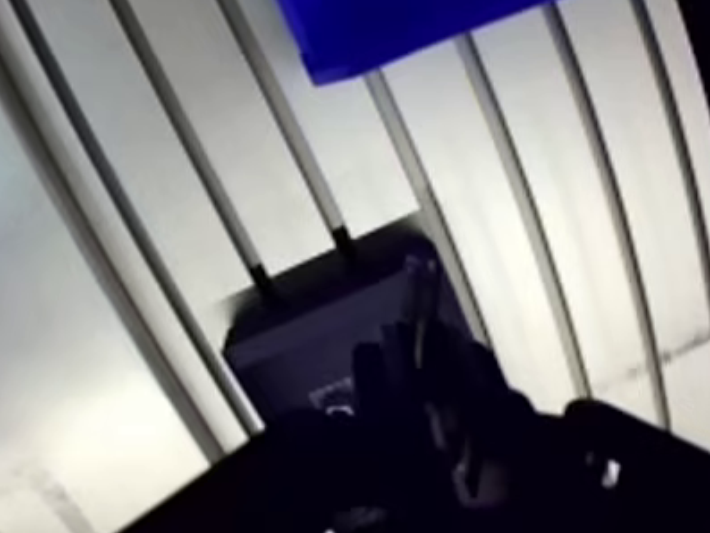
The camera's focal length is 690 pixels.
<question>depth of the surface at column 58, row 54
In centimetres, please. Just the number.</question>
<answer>32.4</answer>
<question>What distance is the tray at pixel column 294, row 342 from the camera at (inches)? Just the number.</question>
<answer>14.1</answer>
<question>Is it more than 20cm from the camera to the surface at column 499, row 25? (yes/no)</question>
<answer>Yes</answer>
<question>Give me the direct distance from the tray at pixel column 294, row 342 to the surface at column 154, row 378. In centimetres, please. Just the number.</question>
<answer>9.1</answer>
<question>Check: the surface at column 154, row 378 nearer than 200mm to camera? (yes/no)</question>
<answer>No</answer>
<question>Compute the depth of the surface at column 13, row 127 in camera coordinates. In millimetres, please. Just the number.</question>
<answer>326</answer>
